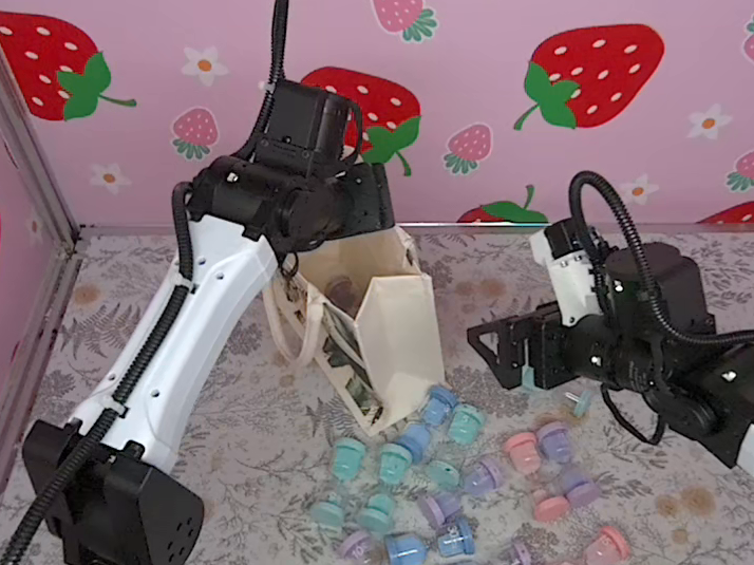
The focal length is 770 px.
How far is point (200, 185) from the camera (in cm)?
58.0
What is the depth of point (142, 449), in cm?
49.1
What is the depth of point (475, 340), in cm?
74.8
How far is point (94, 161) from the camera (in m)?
1.171
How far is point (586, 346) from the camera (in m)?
0.669
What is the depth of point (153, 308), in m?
0.536
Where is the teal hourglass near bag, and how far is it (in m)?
(392, 468), 0.938 m
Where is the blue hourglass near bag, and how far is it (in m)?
(441, 401), 1.010 m
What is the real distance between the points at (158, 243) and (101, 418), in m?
0.772
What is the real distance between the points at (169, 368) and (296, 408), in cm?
52.3
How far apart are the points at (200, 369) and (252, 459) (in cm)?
47.0
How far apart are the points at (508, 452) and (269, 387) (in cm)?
33.3
